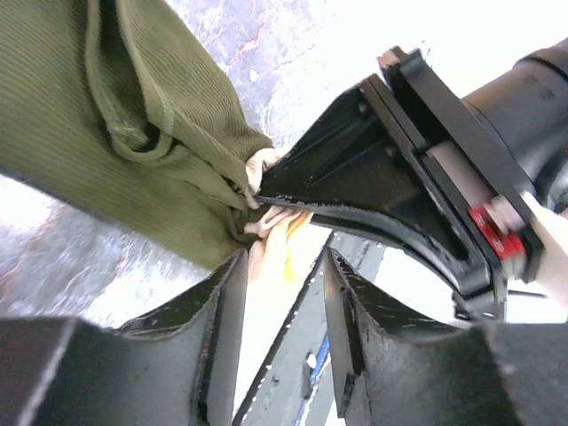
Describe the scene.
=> A piece of green fabric lies folded on a pale, mottled surface, with a black mechanical device reaching in from the right. Two dark gripper fingers point in from the bottom edge. A dark strip and a thin blue line show near the bottom, and much of the right side is bright white.
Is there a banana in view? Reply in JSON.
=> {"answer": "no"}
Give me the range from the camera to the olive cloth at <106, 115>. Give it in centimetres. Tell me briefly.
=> Looks like 13.1 cm.
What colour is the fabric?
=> Olive green
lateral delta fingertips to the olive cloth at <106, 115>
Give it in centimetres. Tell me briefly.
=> Looks like 6.7 cm left.
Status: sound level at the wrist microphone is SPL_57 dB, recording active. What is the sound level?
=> The sound level is SPL_57 dB.
